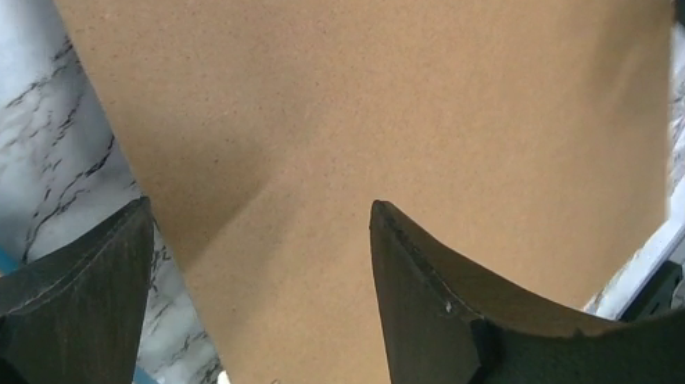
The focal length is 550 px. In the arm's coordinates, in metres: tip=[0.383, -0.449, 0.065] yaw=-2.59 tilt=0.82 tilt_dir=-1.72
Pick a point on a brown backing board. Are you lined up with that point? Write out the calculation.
Brown backing board: at (332, 9)
Spot straight below the gripper: (210, 179)
Offset right in the image ~ 0.046 m
Offset up in the image ~ 0.052 m
Image right, in the arm's axes = (cos(yaw), sin(yaw)) = (cos(-2.59), sin(-2.59)) = (-0.852, -0.524)
Image up, in the arm's axes = (-sin(yaw), cos(yaw)) = (0.524, -0.852)
Move = offset right * image right + offset up * image up = 0.046 * (-0.852, -0.524) + 0.052 * (0.524, -0.852) = (-0.012, -0.068) m
Goal = tip + move = (0.383, -0.449) + (-0.012, -0.068) = (0.371, -0.517) m
Distance to move = sqrt((-0.012)**2 + (-0.068)**2) = 0.069 m
Lined up (within 0.02 m)? 0.069 >= 0.02, so no
